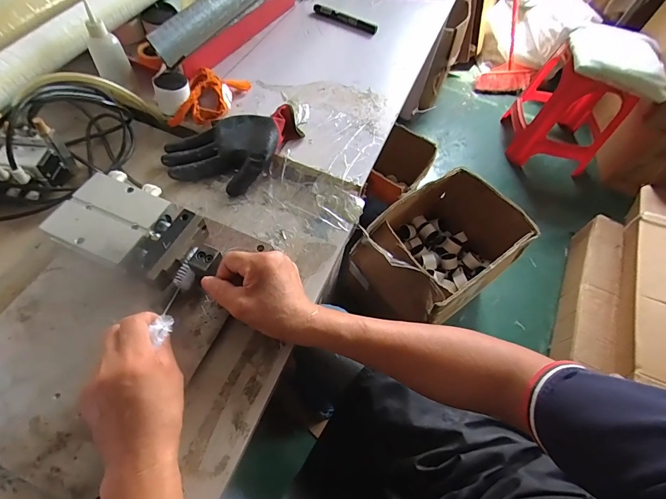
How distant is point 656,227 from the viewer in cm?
117.4

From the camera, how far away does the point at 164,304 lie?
386 mm

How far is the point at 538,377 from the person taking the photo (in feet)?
1.062

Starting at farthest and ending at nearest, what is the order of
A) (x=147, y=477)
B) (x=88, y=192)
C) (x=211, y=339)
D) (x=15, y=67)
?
(x=15, y=67)
(x=88, y=192)
(x=211, y=339)
(x=147, y=477)

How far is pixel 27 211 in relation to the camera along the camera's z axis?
0.470m

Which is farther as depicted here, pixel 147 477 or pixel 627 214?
pixel 627 214

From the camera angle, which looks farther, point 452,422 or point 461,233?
point 461,233

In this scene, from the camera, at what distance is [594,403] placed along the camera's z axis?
0.275 metres

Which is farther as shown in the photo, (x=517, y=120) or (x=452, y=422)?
(x=517, y=120)

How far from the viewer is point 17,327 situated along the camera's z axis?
1.243 ft

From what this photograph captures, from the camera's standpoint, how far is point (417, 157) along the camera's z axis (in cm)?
130.8

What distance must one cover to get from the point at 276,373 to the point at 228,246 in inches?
6.84

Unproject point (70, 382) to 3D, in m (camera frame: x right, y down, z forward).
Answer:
(-0.272, 0.137, 0.358)

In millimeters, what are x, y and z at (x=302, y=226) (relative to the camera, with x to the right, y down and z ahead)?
(-43, -33, 491)

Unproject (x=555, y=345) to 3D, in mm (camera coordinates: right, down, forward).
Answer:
(776, 336, 1211)

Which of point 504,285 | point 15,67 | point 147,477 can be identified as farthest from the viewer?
point 504,285

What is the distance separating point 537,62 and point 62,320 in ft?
7.819

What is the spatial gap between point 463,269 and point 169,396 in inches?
39.97

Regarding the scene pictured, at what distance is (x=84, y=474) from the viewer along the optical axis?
32.0 cm

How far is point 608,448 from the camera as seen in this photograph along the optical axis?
0.256 m

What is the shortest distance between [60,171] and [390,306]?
796 mm

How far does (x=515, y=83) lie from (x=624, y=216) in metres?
1.020

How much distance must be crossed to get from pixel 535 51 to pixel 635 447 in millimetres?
2300
